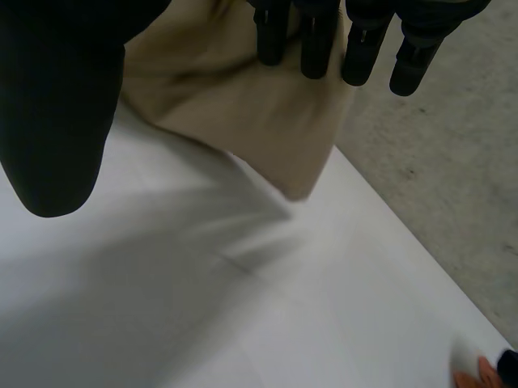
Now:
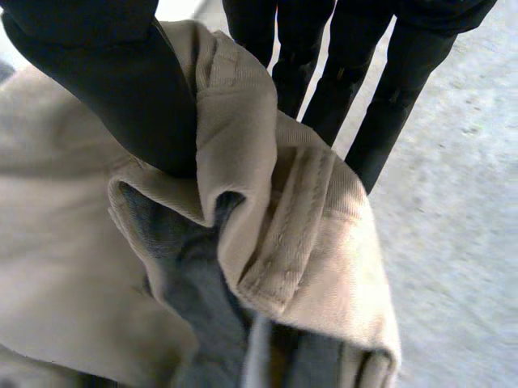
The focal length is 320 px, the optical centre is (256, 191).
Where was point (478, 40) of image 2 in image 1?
out of view
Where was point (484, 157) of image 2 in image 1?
out of view
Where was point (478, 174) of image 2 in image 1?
out of view
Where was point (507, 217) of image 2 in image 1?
out of view
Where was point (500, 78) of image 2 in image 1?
out of view
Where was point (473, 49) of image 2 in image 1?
out of view
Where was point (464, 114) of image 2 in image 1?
out of view
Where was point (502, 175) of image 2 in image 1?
out of view
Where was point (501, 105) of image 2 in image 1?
out of view
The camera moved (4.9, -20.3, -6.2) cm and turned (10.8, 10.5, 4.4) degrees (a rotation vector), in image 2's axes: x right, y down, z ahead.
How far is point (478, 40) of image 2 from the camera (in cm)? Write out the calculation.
Same point in image 1: out of view, so can't triangulate
Depth by eye ≈ 63.2 cm
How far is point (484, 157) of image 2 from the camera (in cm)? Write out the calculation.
Same point in image 1: out of view, so can't triangulate
Depth by eye ≈ 61.5 cm
